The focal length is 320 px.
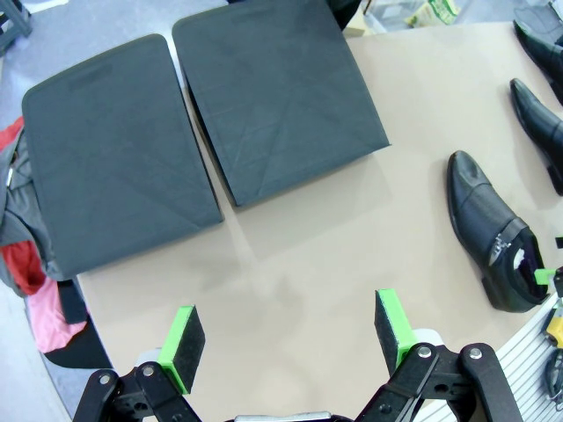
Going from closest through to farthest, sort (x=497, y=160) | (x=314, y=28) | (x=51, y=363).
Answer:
(x=314, y=28)
(x=497, y=160)
(x=51, y=363)

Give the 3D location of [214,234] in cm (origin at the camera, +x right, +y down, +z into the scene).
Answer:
(-9.0, 2.4, 41.1)

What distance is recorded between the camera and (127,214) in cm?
33.2

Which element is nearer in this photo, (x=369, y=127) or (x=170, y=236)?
(x=170, y=236)

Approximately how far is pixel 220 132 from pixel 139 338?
28.4 cm

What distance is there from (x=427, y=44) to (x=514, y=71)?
0.25 m

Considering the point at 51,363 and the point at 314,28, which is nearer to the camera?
the point at 314,28

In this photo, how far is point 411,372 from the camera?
3.25 inches

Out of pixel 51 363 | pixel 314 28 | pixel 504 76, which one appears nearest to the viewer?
pixel 314 28

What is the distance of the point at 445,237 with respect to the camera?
0.45m

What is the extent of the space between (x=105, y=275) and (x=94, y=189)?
0.13 m

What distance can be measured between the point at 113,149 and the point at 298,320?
1.020 ft

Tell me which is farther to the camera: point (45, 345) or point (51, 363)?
point (51, 363)

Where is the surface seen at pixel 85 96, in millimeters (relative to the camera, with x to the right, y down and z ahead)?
(-237, -144, 313)

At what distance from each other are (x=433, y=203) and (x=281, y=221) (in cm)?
23.6

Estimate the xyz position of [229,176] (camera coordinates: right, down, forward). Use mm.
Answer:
(-61, -45, 356)

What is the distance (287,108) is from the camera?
0.37 metres

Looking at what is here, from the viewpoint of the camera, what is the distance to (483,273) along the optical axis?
0.42 metres

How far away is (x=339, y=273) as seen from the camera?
16.48 inches

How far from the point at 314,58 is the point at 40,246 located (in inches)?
25.46

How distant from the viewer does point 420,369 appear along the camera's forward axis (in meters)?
0.08

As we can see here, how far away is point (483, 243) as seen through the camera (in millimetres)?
401

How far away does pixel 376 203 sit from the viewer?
1.456ft
